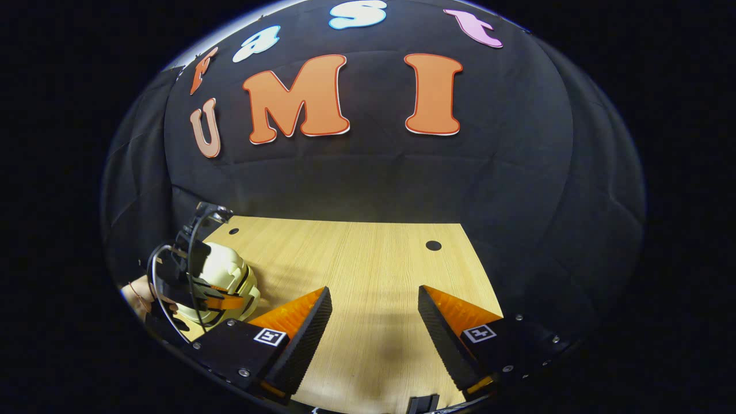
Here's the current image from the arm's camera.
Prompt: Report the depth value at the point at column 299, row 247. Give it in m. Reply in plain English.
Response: About 0.600 meters.

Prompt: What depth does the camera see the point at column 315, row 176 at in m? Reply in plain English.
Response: Estimated at 0.607 meters.

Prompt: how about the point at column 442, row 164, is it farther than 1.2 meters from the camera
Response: nope

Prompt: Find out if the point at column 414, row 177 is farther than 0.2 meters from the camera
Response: yep

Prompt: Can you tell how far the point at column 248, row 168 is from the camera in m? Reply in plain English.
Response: About 0.602 meters from the camera.

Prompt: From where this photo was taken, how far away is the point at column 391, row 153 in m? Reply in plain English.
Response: It's roughly 0.531 meters from the lens.

